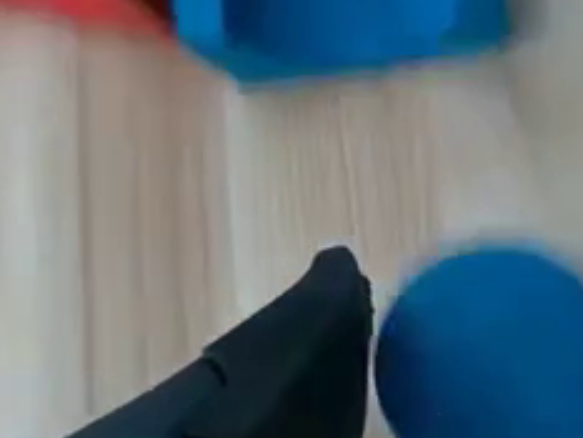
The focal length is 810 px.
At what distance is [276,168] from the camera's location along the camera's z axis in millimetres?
173

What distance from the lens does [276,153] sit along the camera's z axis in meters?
0.17

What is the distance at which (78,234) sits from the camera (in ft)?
0.61

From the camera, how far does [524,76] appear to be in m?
0.16

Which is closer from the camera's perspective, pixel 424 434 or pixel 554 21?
pixel 424 434

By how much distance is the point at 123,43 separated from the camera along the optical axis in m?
0.19

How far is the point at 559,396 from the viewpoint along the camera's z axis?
90mm

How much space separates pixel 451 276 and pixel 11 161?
5.03 inches

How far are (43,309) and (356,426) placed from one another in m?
0.11

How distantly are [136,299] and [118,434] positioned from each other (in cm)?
11.4

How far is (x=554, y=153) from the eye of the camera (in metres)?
0.15

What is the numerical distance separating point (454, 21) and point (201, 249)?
7.0 centimetres

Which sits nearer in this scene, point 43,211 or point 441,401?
point 441,401

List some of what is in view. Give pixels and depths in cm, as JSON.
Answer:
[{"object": "upright blue cylinder", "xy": [496, 369], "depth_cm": 9.3}]

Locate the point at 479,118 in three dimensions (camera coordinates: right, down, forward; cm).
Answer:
(3.8, -2.0, 16.1)

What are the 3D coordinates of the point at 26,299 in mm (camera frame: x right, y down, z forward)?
(-54, 16, 186)

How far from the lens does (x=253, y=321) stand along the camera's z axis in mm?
86

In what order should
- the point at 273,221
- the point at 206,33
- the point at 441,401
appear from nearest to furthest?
the point at 441,401, the point at 206,33, the point at 273,221
